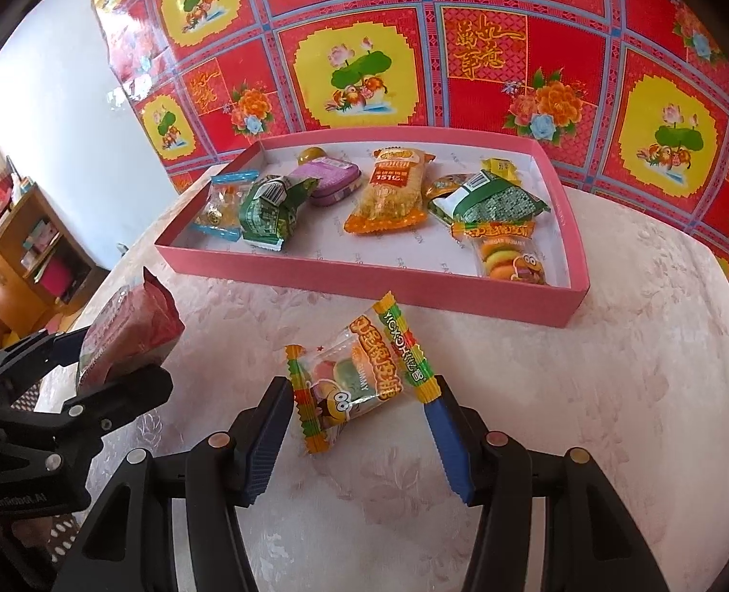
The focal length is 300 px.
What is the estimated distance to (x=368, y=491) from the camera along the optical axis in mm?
100

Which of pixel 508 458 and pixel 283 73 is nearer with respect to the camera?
pixel 508 458

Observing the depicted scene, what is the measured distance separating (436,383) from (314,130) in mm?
273

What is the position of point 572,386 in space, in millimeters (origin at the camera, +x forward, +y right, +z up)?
(110, 99, -42)

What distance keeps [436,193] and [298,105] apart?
177mm

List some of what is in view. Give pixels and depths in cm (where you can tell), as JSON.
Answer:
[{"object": "orange noodle bag", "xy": [388, 195], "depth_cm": 18.2}, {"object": "burger gummy packet", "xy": [355, 383], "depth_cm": 10.5}, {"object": "purple tin", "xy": [333, 181], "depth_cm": 20.8}, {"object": "pink box", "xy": [360, 284], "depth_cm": 14.8}, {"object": "blue-edged candy", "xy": [223, 207], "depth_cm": 21.0}, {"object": "red floral sheet", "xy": [456, 56]}]

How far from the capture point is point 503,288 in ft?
0.388

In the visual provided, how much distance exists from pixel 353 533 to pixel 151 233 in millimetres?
321

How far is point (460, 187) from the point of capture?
0.165m

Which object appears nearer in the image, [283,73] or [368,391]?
[368,391]

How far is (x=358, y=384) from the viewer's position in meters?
0.104

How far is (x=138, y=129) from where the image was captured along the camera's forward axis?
0.317 meters

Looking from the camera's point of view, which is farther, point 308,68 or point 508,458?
point 308,68

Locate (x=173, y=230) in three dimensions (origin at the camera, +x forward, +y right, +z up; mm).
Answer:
(198, -153, 55)

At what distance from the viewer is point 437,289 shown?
0.433ft

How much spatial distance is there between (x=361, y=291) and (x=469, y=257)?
2.65 inches

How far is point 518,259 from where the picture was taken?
130mm

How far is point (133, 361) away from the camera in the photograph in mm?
89
